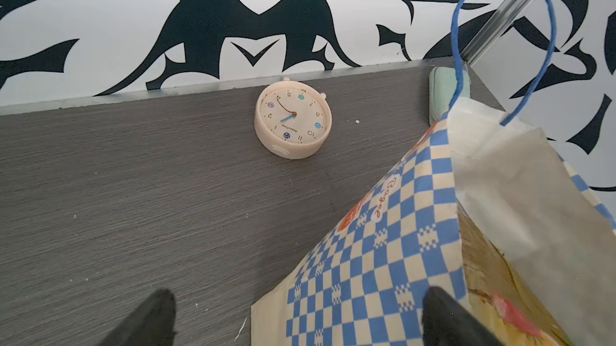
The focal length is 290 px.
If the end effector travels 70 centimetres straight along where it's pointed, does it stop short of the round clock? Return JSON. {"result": false}
